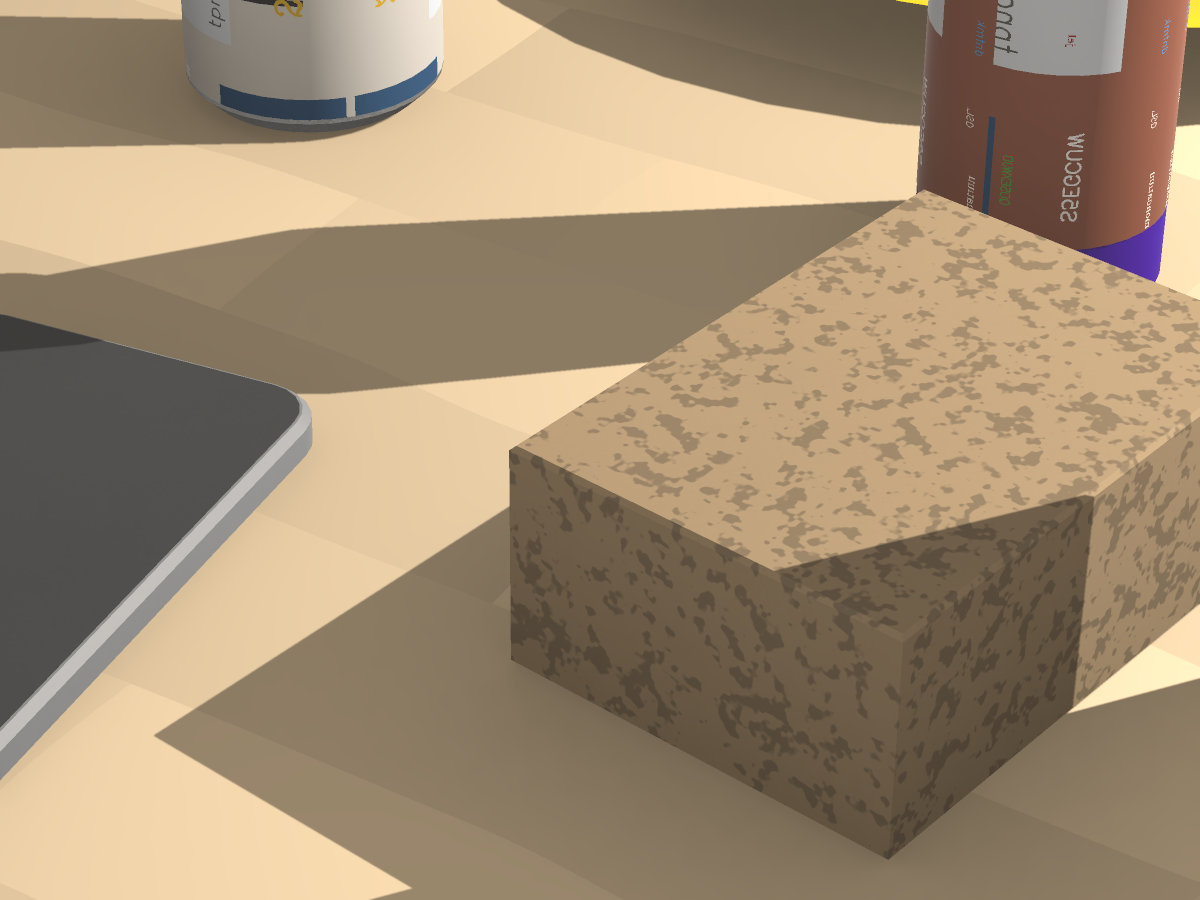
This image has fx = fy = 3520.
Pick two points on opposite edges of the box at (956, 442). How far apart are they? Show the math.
Real size ~ 11.6 cm
Endpoints: (622, 718), (1152, 281)
Apparent size = sqrt((1152 - 622)**2 + (718 - 281)**2) = 687 px
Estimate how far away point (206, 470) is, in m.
0.59
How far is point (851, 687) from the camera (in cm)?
51.1
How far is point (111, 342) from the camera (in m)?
0.63
